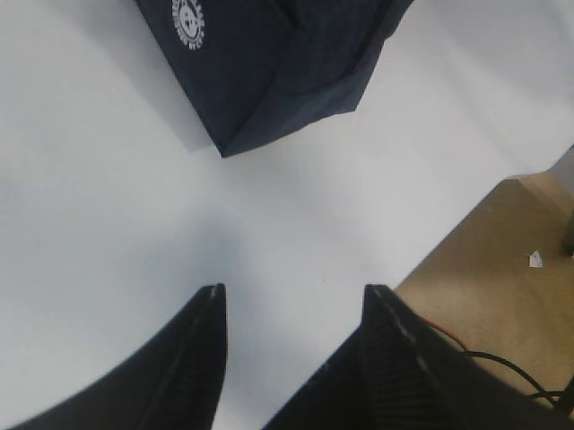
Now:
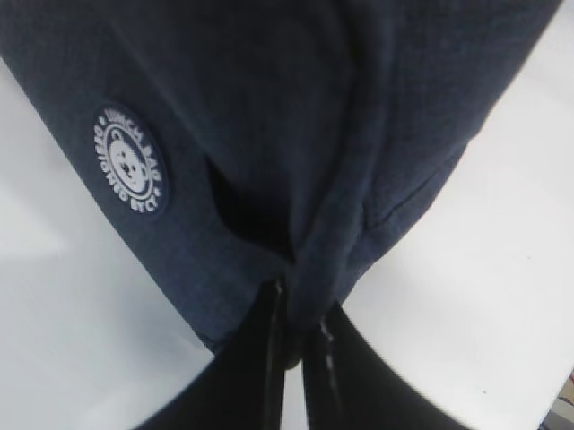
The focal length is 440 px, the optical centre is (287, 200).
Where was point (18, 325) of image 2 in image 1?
[106, 192]
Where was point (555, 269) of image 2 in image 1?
[413, 222]
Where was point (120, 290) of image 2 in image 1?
[166, 184]
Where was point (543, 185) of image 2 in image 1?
[416, 175]
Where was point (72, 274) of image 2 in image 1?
[140, 170]
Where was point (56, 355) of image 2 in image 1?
[126, 212]
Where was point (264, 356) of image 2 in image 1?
on the gripper
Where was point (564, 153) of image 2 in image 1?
[433, 159]
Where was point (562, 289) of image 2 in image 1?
[414, 234]
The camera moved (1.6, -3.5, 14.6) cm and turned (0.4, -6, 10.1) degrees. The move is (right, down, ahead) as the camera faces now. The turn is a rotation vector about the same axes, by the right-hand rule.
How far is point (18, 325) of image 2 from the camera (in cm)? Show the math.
Same point in image 1: (106, 192)
Lens distortion: small
Corrected for the turn = (106, 192) rotated by (-0.4, 6, -10.1) degrees = (159, 222)
Disparity in x = 159 − 18 = 141 px
Pixels from centre = 159 − 287 = -128 px
Depth = (focal length × move right − pixels from centre × move ahead) ÷ disparity = (440 × 1.6 − (-128) × 14.6) ÷ 141 = (704 − (-1868.8)) ÷ 141 = 2572.8 ÷ 141 = 18.2 cm
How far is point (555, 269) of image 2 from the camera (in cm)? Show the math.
Same point in image 1: (413, 222)
Lens distortion: small
Corrected for the turn = (413, 222) rotated by (-0.4, 6, -10.1) degrees = (467, 199)
Disparity in x = 467 − 555 = -88 px
Pixels from centre = 467 − 287 = 180 px
Depth = (focal length × move right − pixels from centre × move ahead) ÷ disparity = (440 × 1.6 − 180 × 14.6) ÷ (-88) = (704 − 2628) ÷ (-88) = -1924 ÷ (-88) = 21.9 cm
